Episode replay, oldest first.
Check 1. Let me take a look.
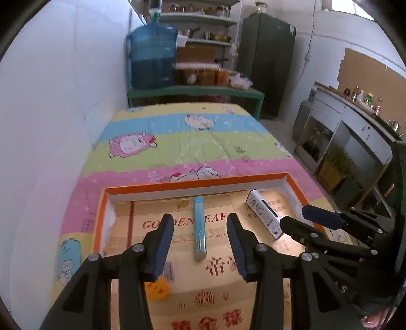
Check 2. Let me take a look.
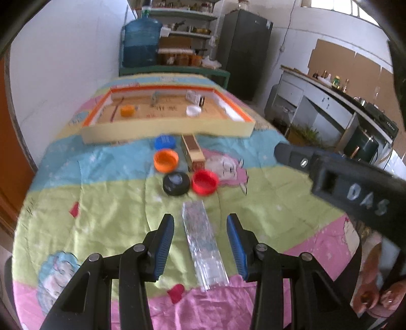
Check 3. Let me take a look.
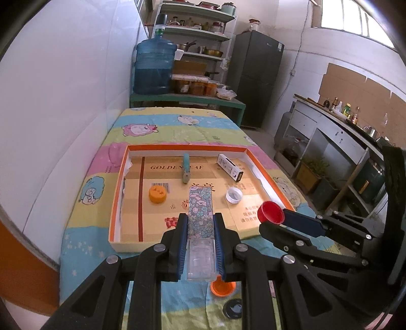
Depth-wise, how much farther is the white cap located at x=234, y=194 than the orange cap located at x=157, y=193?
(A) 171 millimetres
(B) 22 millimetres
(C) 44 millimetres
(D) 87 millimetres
C
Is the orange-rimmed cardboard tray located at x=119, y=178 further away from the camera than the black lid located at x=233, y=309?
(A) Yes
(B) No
A
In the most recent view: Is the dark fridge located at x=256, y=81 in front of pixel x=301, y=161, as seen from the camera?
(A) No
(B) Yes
A
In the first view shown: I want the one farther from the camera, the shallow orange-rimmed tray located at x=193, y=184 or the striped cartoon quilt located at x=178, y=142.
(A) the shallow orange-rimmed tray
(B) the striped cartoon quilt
B
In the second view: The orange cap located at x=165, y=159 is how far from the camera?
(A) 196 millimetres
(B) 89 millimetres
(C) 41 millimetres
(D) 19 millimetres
A
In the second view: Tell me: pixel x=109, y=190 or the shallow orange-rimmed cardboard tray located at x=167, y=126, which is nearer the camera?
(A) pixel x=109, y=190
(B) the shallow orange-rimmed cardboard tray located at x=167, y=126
A
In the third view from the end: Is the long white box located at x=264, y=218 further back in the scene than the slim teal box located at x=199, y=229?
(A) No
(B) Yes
B
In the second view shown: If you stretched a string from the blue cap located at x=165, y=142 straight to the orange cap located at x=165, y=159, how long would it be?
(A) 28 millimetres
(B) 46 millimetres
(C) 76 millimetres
A
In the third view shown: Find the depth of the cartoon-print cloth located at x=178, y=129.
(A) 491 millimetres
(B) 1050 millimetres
A
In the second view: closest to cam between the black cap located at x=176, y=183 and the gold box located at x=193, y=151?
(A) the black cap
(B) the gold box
A
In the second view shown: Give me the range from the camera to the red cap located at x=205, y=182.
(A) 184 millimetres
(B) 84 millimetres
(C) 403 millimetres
A
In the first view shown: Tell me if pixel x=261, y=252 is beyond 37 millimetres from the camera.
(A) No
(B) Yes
B
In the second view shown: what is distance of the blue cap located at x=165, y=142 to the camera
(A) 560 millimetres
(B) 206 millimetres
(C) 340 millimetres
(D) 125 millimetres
B
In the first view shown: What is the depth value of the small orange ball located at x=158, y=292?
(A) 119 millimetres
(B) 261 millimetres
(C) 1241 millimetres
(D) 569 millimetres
A
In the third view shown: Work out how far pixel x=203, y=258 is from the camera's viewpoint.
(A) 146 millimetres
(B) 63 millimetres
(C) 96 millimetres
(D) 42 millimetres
C
